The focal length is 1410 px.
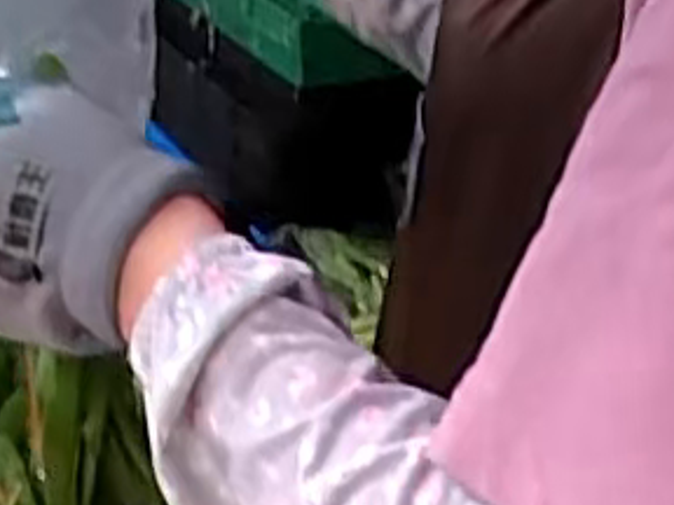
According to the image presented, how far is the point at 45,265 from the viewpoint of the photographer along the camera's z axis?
0.445 metres

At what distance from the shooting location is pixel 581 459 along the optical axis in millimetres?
341

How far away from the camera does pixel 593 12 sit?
1.481 feet

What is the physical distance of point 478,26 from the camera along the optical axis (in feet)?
1.510

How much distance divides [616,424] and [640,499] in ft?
0.060

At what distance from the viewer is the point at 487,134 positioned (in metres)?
0.498

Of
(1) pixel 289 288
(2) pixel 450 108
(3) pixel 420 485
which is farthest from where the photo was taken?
(2) pixel 450 108

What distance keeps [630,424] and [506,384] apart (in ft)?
0.120

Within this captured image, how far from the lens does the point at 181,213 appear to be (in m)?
0.422

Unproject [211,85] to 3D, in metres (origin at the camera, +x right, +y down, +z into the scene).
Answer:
(-0.117, -0.157, 1.316)

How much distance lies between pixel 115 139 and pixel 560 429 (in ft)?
0.608

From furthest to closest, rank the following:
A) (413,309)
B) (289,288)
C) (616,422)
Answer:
1. (413,309)
2. (289,288)
3. (616,422)

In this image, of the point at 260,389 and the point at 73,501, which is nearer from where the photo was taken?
the point at 260,389

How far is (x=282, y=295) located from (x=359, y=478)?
2.55 inches

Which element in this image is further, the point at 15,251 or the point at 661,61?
the point at 15,251

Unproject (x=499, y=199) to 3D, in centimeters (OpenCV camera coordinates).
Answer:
(5.9, -1.9, 51.0)

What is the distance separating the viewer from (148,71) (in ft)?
4.635

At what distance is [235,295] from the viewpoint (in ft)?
1.339

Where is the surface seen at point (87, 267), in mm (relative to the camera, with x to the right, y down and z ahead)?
(-78, 5, 438)

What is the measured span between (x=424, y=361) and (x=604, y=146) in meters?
0.232

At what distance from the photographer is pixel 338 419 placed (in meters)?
0.391

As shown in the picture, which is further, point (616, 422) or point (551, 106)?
point (551, 106)

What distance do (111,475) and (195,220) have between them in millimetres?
230
